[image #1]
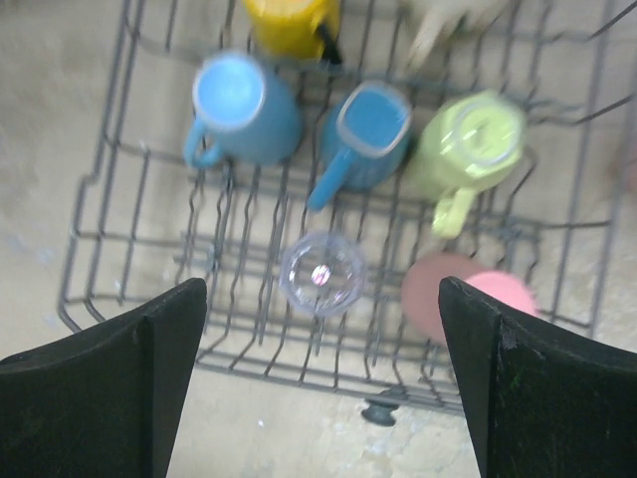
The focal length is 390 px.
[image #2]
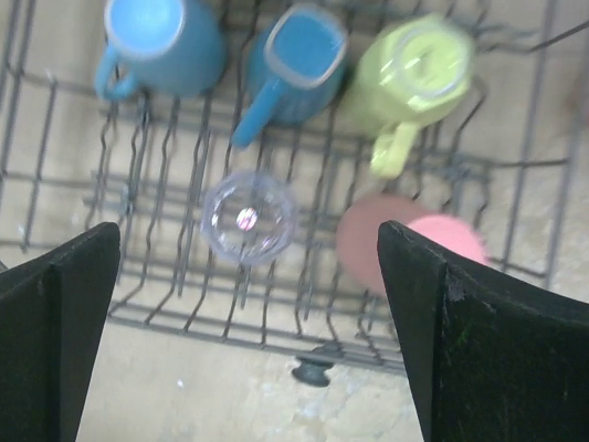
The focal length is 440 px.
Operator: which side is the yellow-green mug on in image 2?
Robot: right
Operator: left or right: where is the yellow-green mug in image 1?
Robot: right
